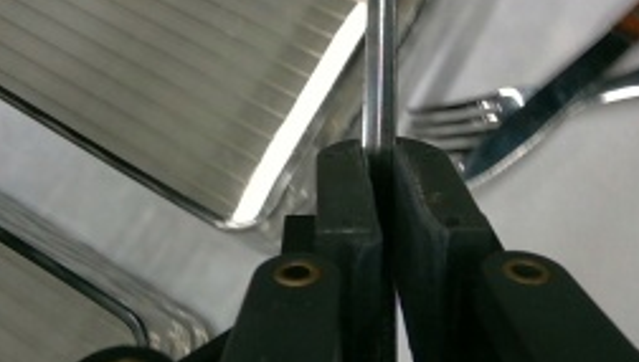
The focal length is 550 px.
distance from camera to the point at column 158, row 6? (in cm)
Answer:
24.3cm.
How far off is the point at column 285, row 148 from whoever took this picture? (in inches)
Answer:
8.8in.
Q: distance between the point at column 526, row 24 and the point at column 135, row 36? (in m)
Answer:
0.170m.
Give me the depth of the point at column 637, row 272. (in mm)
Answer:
202mm.
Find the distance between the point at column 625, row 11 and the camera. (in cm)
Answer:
22.8cm.
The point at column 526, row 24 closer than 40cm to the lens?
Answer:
Yes.
